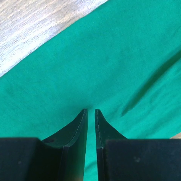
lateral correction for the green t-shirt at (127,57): right
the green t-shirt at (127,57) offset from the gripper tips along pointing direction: 51 mm
